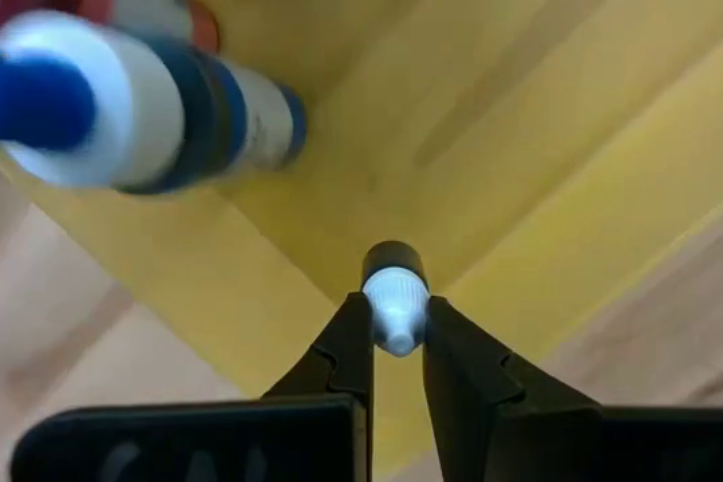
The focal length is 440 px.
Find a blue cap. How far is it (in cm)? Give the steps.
Pixel: (16, 99)
Opposite edges: (11, 139), (20, 58)
Apparent size = sqrt((20 - 11)^2 + (139 - 58)^2) = 81 px
True size ≈ 1.1 cm
Depth = focal length * true size / apparent size = 440 * 1.1 / 81 = 6.0 cm
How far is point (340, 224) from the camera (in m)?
0.169
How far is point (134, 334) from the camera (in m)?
0.192
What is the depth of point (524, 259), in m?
0.165
